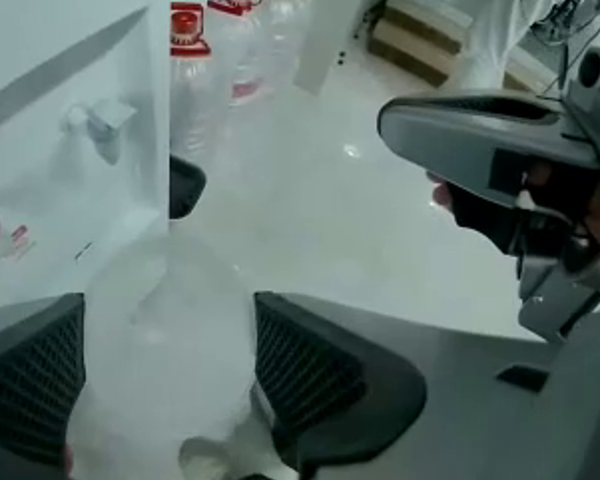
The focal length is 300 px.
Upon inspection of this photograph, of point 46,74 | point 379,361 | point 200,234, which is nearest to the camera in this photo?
point 379,361

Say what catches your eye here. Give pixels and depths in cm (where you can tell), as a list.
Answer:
- dispenser tap [104, 128]: 15.4 cm
- clear cup [164, 347]

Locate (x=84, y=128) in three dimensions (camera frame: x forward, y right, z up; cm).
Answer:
(18.0, -16.3, 8.2)

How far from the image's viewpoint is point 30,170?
16.3cm

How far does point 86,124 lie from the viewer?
6.66 inches

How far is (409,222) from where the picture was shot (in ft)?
3.75

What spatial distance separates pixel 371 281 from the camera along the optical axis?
0.99 meters

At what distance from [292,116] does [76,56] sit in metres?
1.10

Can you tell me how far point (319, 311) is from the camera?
90 millimetres

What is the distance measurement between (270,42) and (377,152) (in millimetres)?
621

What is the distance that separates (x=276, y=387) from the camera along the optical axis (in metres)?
0.10

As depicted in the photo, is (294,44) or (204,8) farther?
(294,44)

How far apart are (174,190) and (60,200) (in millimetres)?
510

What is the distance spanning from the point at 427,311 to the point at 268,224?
57.4cm

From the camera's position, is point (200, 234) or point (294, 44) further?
point (294, 44)

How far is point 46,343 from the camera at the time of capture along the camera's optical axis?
59 millimetres

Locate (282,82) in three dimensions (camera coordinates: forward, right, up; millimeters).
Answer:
(1113, -37, 612)

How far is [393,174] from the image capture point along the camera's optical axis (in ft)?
3.99
